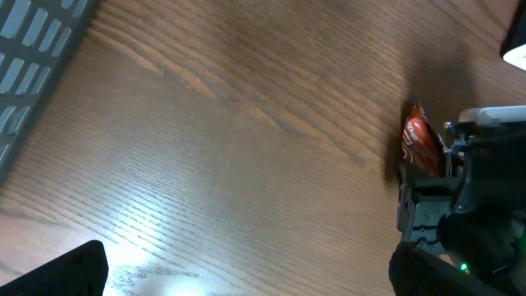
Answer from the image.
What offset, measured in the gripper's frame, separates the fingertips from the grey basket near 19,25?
Left 140 mm / up 63 mm / forward 126 mm.

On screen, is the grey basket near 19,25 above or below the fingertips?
Above.

